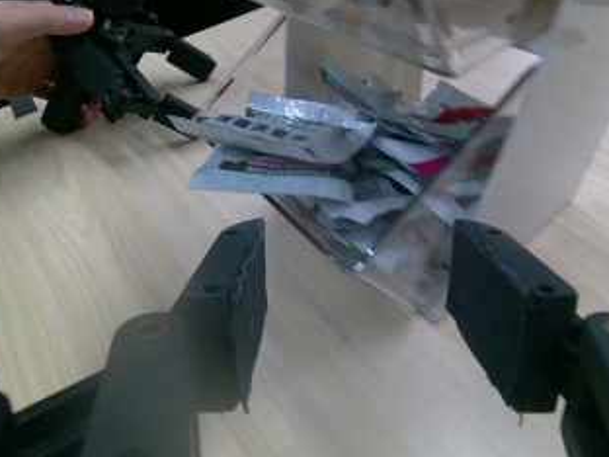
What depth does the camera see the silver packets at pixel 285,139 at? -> approx. 17.7cm
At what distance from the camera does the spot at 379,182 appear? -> approx. 20.4cm
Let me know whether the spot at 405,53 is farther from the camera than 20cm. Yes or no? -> no
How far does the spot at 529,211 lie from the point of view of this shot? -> approx. 20.6cm
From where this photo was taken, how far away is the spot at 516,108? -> approx. 14.1cm
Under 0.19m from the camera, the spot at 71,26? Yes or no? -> no
